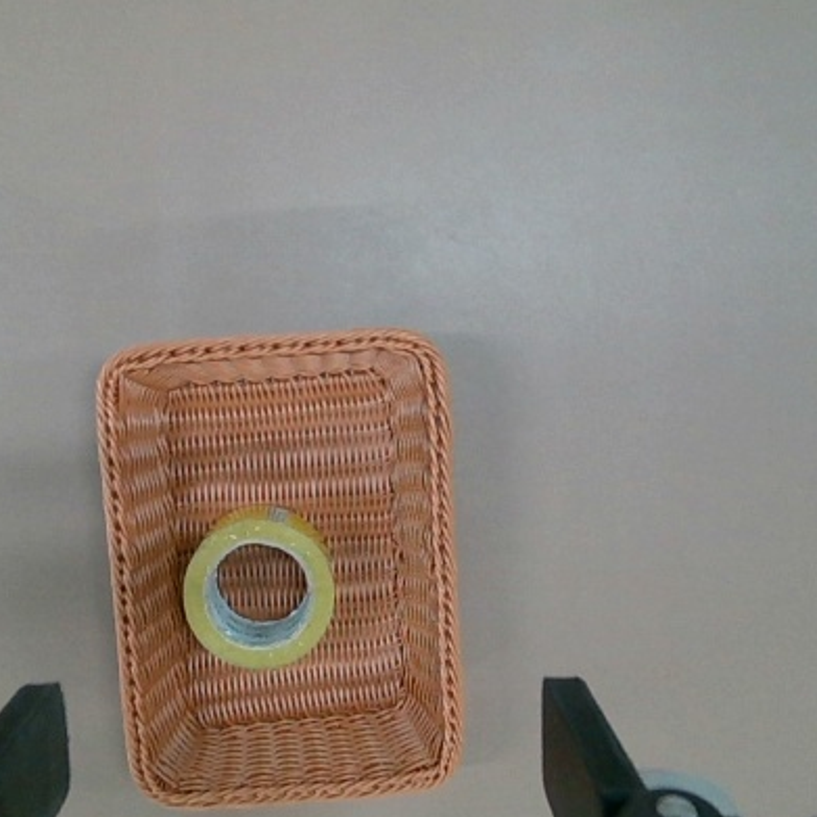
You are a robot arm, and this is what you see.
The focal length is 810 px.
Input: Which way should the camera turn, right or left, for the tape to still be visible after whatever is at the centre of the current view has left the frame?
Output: left
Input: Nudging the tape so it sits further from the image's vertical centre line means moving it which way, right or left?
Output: left
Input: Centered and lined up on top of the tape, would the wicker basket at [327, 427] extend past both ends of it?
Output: yes
